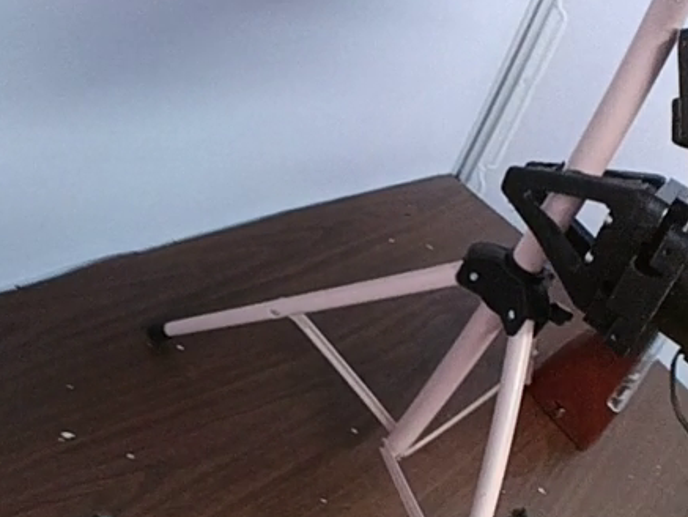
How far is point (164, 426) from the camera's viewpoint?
0.406 m

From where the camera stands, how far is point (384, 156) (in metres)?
0.775

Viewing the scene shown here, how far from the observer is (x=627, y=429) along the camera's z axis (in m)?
0.584

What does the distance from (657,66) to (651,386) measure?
24.11 inches

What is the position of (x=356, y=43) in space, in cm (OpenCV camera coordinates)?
(1.7, -25.0, 58.4)

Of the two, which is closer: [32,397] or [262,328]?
[32,397]

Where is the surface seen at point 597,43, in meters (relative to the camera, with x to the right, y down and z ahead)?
(0.407, -0.341, 0.735)

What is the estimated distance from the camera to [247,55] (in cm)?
49.7

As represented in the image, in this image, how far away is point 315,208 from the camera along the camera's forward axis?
71.2 cm

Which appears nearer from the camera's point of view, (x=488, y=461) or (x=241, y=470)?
(x=488, y=461)

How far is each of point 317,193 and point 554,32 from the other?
0.483 m

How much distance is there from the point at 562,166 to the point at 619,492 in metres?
0.444

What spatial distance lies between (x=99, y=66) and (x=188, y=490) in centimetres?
35.6

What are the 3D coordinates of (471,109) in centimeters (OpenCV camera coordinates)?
(21.8, -25.2, 86.0)

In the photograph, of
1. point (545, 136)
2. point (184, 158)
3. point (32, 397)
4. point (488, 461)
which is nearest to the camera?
point (488, 461)

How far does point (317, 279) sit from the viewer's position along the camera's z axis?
605 millimetres

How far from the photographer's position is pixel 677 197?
20.5cm

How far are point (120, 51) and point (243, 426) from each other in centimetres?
34.0

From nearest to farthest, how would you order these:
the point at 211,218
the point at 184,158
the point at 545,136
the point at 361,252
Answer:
the point at 184,158 → the point at 211,218 → the point at 361,252 → the point at 545,136

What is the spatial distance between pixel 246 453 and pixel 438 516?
17.7cm

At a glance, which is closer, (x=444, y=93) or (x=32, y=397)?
(x=32, y=397)

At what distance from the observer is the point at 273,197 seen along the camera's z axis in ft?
2.169

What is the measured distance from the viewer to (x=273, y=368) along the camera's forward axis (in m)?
0.491
